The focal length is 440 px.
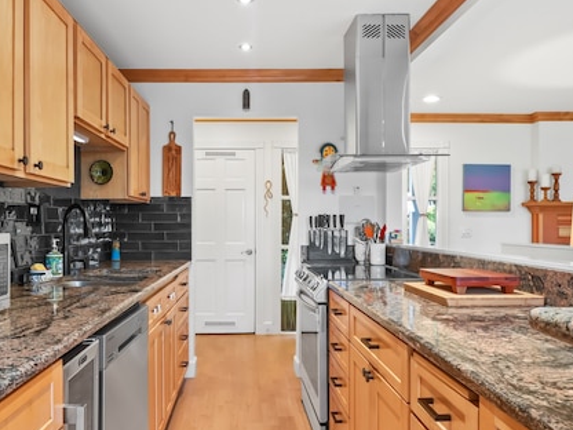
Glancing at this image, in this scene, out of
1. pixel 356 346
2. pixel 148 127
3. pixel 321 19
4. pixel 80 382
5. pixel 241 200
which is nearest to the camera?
pixel 80 382

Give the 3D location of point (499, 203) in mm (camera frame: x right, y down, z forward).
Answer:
(2482, -131, 5538)

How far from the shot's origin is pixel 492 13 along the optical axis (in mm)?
2998

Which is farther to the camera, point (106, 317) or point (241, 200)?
point (241, 200)

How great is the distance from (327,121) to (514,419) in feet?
10.2

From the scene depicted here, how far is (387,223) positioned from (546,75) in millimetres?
2048

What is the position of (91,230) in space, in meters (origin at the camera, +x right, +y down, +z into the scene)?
(-1.33, 0.11, 2.90)

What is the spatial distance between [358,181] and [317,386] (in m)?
1.80

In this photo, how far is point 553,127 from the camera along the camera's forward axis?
5.57m

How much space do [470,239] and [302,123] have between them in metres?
2.90

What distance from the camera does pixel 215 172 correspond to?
4.82 metres

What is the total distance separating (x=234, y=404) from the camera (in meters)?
2.93

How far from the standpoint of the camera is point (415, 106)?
522 cm

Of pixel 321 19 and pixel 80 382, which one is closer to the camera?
pixel 80 382

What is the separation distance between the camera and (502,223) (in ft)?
18.2

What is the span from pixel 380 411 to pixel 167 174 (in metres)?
2.65

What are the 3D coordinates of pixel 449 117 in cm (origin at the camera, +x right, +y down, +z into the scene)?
(190, -114, 551)

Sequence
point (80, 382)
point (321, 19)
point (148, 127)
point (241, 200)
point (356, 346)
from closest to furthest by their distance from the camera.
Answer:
point (80, 382), point (356, 346), point (321, 19), point (148, 127), point (241, 200)

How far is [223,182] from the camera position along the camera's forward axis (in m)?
4.83

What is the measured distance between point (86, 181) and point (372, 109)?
6.55 ft

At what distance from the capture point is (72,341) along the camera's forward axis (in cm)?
111

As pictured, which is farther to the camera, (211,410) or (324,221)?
(324,221)

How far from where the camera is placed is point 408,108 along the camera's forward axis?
2.99 metres
